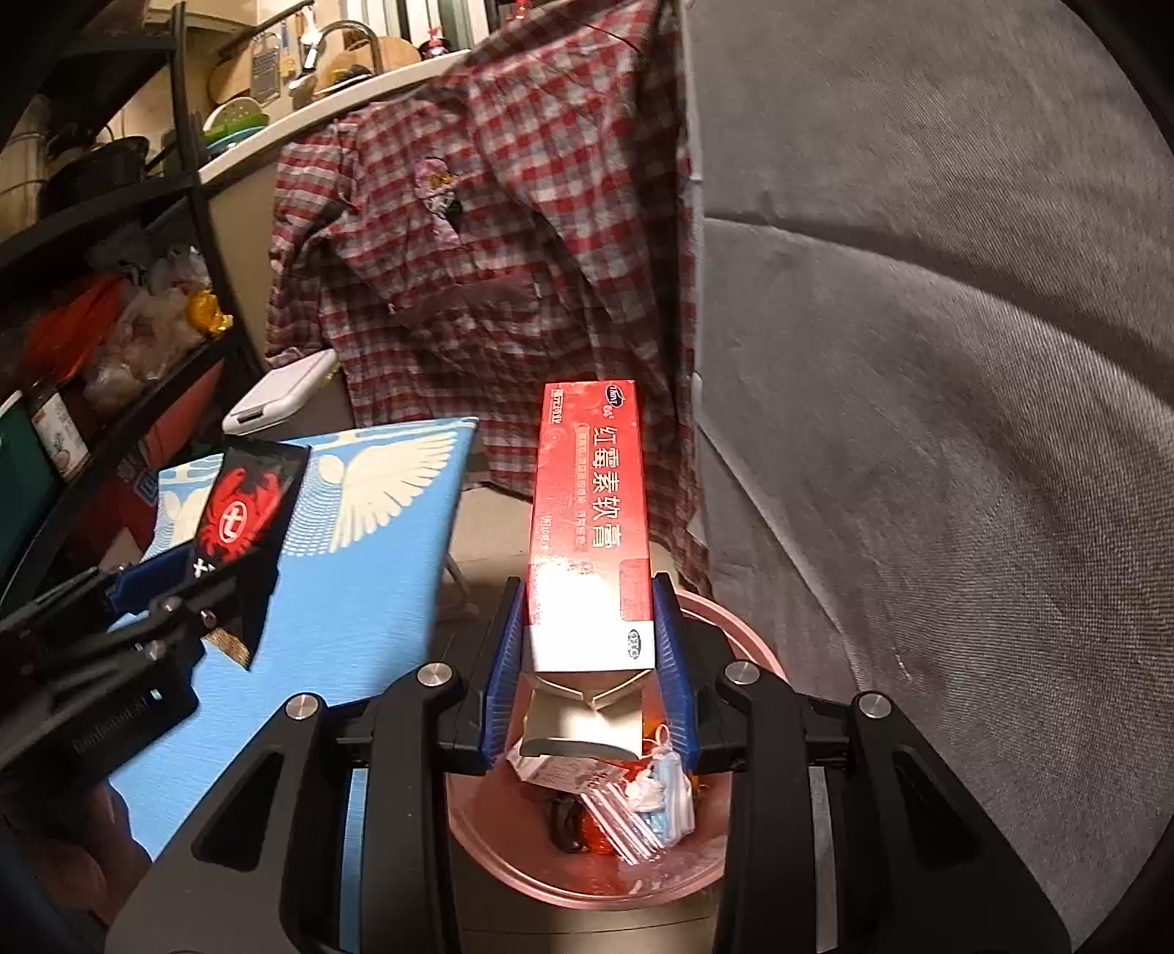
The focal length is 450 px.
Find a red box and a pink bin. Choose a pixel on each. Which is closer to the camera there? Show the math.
Red box: at (588, 591), depth ≈ 11.6 cm
Pink bin: at (495, 813), depth ≈ 29.2 cm
Comparison: 11.6 < 29.2
Answer: red box
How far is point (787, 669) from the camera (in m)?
0.271
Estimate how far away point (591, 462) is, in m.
0.140
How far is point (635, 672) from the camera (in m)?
0.106
